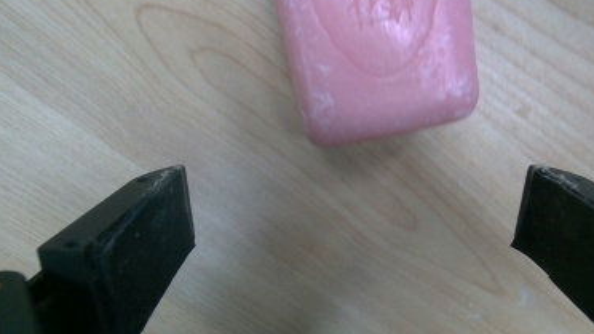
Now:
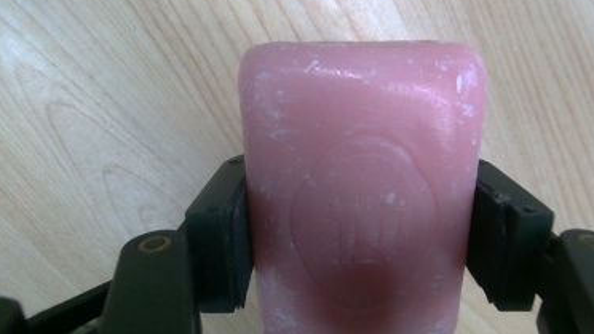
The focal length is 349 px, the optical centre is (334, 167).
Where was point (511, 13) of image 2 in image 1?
out of view
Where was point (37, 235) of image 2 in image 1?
[99, 125]
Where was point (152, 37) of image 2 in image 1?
out of view
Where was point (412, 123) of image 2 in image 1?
out of view
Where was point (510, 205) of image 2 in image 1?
on the gripper
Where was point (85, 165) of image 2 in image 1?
[115, 17]
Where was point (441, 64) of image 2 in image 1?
out of view
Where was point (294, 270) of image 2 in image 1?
moved
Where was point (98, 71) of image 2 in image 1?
out of view
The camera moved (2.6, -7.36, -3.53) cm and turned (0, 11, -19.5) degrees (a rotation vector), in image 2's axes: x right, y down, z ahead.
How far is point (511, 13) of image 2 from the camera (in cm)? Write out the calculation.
In image 1: out of view, so can't triangulate
Depth by eye ~ 13.8 cm
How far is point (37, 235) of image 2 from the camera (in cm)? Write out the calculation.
In image 1: (99, 125)
Lens distortion: small
Without the rotation = (99, 125) rotated by (0, -11, 19.5) degrees = (21, 17)
Parallax in y = 17 - 235 = -218 px
Pixels from centre = 17 - 167 = -150 px
Depth = (focal length * move down - pixels from centre * move ahead) / parallax = (349 * (-7.36) - (-150) * (-3.53)) / (-218) = (-2568.64 - 529.5) / (-218) = -3098.14 / (-218) = 14.2 cm
